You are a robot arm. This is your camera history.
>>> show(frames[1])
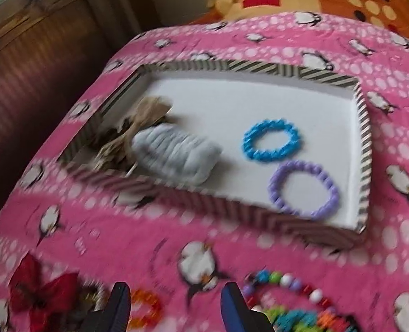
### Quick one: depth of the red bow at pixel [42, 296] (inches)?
7.3

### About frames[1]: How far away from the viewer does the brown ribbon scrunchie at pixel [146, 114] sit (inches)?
11.7

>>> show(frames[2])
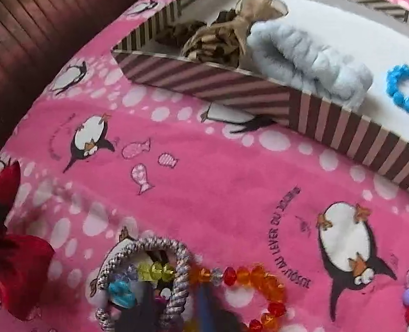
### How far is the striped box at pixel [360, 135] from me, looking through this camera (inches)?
4.8

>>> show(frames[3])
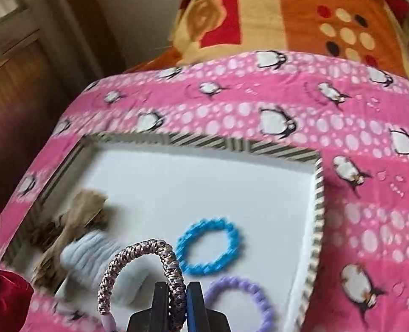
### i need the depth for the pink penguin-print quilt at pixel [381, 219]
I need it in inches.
9.3

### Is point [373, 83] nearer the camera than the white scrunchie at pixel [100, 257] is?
No.

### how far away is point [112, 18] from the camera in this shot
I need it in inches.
27.5

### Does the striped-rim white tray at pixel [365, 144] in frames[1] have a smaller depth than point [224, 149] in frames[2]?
No.

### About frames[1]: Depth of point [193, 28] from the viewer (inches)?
20.8

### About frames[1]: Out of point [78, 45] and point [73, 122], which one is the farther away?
point [78, 45]

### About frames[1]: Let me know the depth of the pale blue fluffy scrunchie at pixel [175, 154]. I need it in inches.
9.6

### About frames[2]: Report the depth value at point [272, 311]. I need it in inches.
4.1

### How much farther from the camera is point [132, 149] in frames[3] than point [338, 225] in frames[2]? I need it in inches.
9.5

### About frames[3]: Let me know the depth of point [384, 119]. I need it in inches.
12.5

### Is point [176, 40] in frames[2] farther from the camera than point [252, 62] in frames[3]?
No.

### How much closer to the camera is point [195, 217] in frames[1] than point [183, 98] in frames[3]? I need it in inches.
7.2

